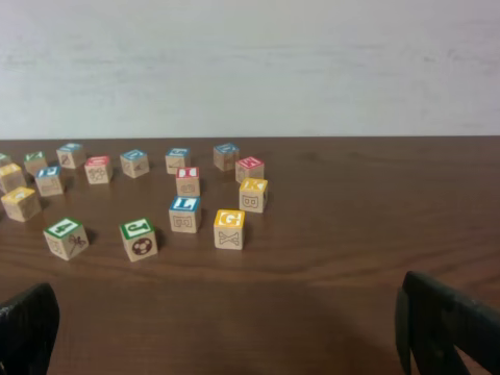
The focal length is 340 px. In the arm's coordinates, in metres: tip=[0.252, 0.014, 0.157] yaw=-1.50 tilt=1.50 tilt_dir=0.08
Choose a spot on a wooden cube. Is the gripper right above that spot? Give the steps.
Wooden cube: at (65, 234)
Going straight down, the gripper lands: below the image
Gap right in the image ≈ -0.167 m
Gap up in the image ≈ 0.211 m
Image right, in the arm's axes = (cos(yaw), sin(yaw)) = (cos(-1.50), sin(-1.50)) = (0.071, -0.997)
Image up, in the arm's axes = (-sin(yaw), cos(yaw)) = (0.997, 0.071)
Move = gap right × image right + gap up × image up = -0.167 × (0.071, -0.997) + 0.211 × (0.997, 0.071) = (0.199, 0.181) m
Target = tip + move = (0.252, 0.014) + (0.199, 0.181) = (0.451, 0.195) m
Distance to move = √(0.199² + 0.181²) = 0.269 m
Lined up (within 0.02 m)? 0.269 ≥ 0.02, so no
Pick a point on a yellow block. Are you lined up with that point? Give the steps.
Yellow block: at (229, 219)
Going straight down, the gripper lands: below the image
Gap right in the image ≈ 0.001 m
Gap up in the image ≈ 0.229 m
Image right, in the arm's axes = (cos(yaw), sin(yaw)) = (cos(-1.50), sin(-1.50)) = (0.071, -0.997)
Image up, in the arm's axes = (-sin(yaw), cos(yaw)) = (0.997, 0.071)
Move = gap right × image right + gap up × image up = 0.001 × (0.071, -0.997) + 0.229 × (0.997, 0.071) = (0.228, 0.015) m
Target = tip + move = (0.252, 0.014) + (0.228, 0.015) = (0.480, 0.029) m
Distance to move = √(0.228² + 0.015²) = 0.228 m
Lined up (within 0.02 m)? 0.228 ≥ 0.02, so no
